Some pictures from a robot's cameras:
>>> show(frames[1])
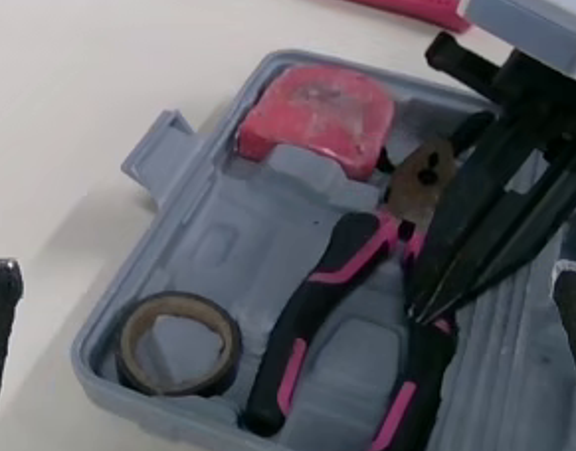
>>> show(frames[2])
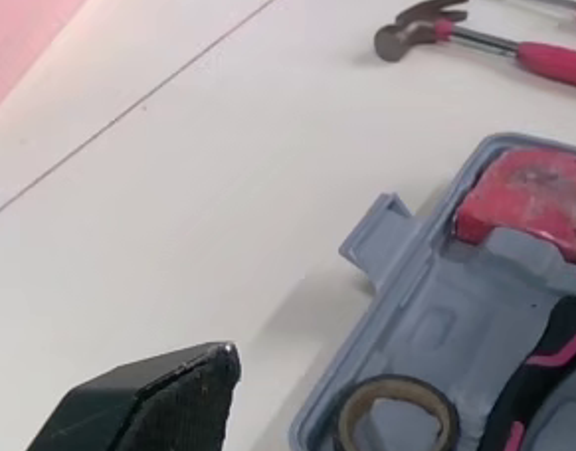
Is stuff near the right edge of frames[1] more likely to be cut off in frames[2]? Yes
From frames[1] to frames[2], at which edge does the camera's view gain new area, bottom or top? Top
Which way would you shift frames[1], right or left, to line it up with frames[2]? Right
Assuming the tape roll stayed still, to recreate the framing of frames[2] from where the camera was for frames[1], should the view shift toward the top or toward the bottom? Toward the top
